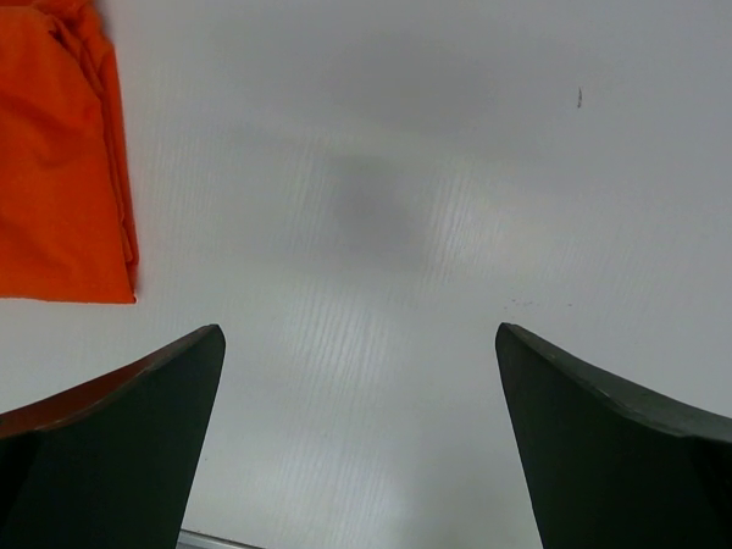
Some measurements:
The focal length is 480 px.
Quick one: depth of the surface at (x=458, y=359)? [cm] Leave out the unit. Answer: 36.8
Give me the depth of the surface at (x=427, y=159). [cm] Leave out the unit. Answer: 33.5
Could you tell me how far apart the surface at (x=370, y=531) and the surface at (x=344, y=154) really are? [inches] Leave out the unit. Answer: 12.8
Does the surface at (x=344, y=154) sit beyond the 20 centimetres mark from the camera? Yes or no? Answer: Yes
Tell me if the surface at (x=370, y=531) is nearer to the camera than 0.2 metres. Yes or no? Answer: No
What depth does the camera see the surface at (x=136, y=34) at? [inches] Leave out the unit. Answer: 12.9
